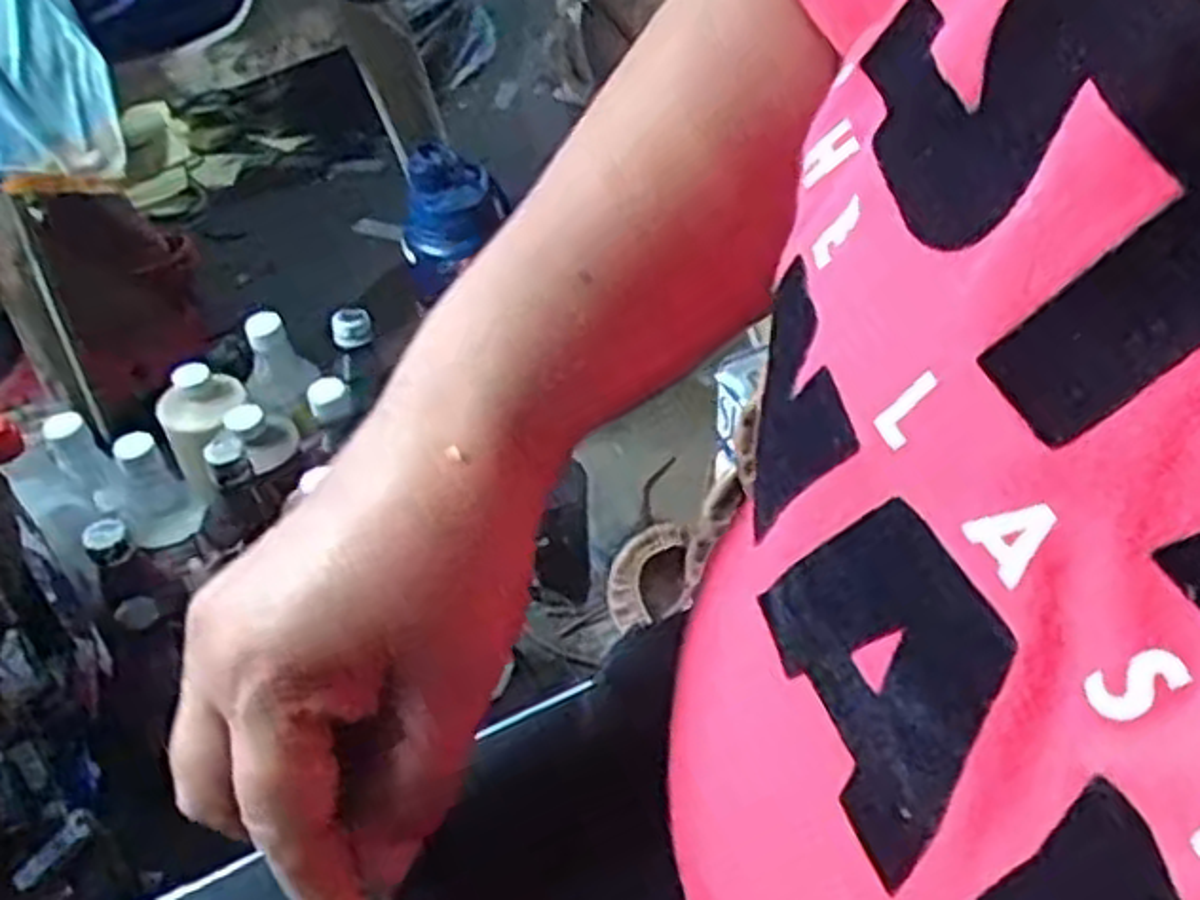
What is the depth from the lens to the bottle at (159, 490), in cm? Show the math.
Opposite edges: (114, 442), (191, 539)
True size parallel to the image plane ≈ 9.5 cm
Size in the image = √((191 - 114)² + (539 - 442)²) = 124 px
Focal length ≈ 1120 px
Depth = focal length · true size / size in the image = 1120 · 9.5 / 124 = 85.8 cm
